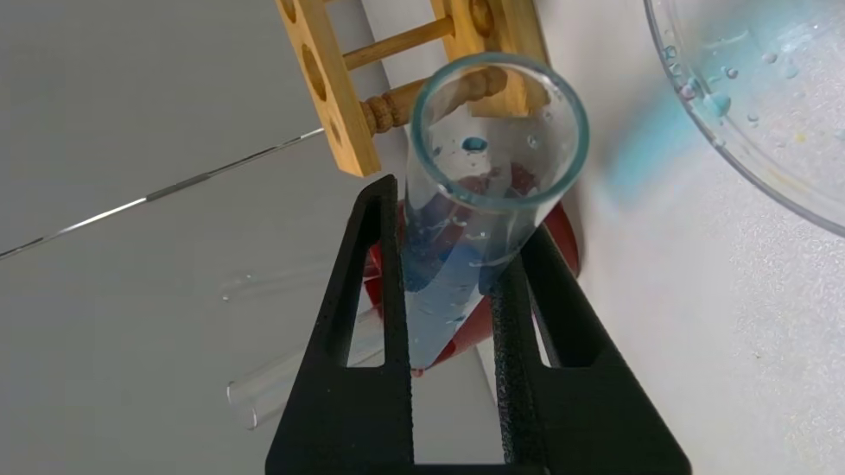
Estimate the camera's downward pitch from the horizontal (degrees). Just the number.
14
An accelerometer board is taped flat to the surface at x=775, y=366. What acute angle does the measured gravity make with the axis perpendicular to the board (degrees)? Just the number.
0
